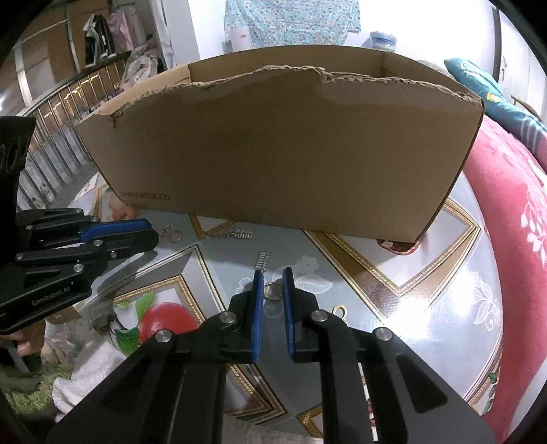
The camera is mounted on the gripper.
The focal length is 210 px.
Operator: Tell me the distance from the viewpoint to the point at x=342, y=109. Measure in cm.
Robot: 7.6 cm
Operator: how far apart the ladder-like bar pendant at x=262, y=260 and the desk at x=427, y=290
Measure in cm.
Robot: 11.8 cm
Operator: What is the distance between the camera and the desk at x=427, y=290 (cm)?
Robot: 10.8 cm
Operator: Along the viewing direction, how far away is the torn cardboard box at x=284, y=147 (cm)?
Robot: 10.0 cm
